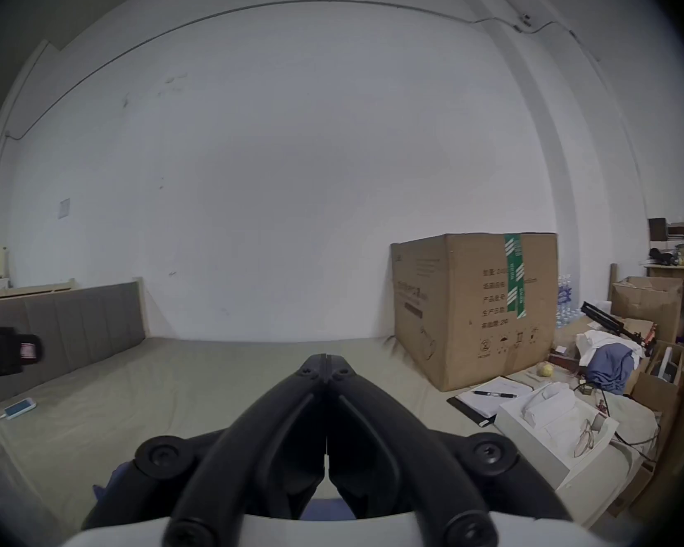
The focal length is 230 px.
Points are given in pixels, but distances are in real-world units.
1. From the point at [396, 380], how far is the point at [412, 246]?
Estimated: 50.8 centimetres.
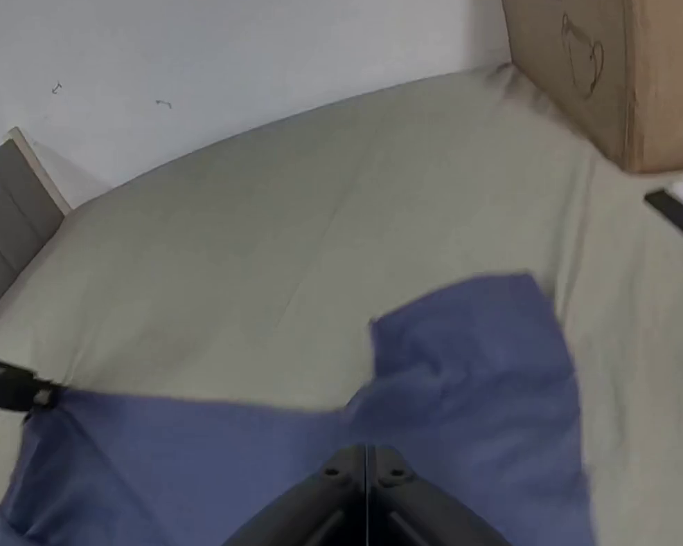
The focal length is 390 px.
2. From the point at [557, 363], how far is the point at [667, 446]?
Estimated: 10.3 centimetres.
